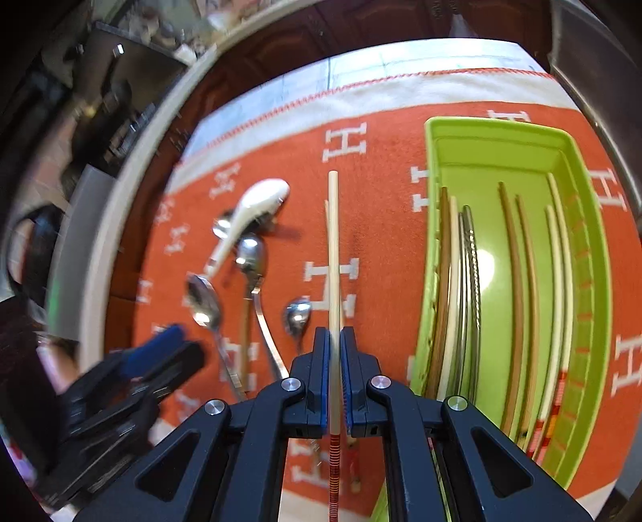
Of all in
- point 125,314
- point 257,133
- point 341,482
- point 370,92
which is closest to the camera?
point 341,482

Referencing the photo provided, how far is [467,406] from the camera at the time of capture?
6.2 cm

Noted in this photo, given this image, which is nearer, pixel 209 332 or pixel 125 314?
pixel 209 332

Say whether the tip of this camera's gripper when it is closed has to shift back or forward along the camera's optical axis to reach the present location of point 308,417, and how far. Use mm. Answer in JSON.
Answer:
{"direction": "back", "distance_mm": 62}

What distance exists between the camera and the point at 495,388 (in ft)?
0.401

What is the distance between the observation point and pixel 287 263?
0.214 m

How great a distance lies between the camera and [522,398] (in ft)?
0.363

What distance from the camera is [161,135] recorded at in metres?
0.408

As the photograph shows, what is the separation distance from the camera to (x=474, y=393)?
125 millimetres

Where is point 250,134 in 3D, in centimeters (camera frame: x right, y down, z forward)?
(-12.0, -20.7, 30.4)

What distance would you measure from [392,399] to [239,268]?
18.8 cm

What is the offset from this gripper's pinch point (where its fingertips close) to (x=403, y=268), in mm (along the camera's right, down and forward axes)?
(50, -42, 42)

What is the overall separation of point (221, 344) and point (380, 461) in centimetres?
18.1

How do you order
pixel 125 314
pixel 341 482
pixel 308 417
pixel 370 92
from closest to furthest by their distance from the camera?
pixel 308 417 → pixel 341 482 → pixel 370 92 → pixel 125 314

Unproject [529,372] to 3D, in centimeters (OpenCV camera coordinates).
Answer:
(12.9, 6.3, 11.3)

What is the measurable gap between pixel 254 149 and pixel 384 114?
17.3 cm

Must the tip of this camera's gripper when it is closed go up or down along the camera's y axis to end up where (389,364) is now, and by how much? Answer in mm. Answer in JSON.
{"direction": "down", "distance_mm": 24}

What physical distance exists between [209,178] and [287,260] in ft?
0.737

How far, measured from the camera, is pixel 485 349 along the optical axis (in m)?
0.132

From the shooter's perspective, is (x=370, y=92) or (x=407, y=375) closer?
(x=407, y=375)

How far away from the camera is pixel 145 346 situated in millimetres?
127

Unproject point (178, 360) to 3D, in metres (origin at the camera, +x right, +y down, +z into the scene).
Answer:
(-0.084, 0.046, 0.109)

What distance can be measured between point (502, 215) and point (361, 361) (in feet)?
0.481

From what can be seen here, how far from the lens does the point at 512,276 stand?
134 millimetres

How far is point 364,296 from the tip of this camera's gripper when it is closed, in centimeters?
5.8

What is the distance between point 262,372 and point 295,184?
0.594 ft
